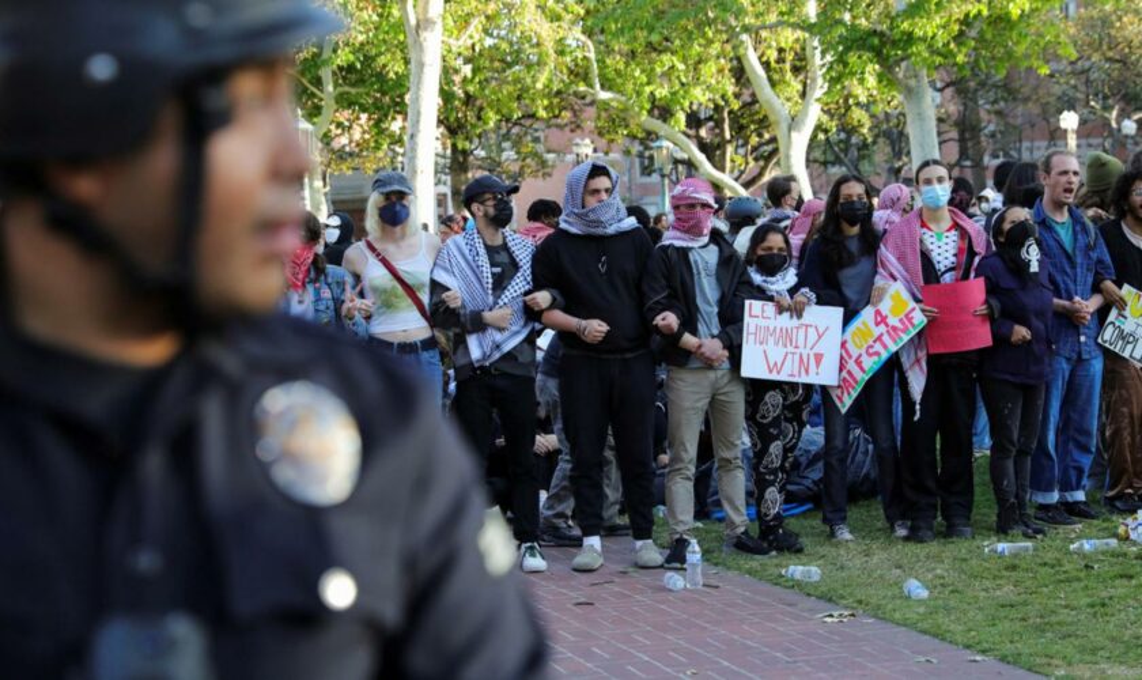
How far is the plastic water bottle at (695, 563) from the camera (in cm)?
903.1
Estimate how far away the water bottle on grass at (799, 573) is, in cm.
910.9
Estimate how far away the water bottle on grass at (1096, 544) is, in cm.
969.5
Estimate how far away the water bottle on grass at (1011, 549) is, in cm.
964.8
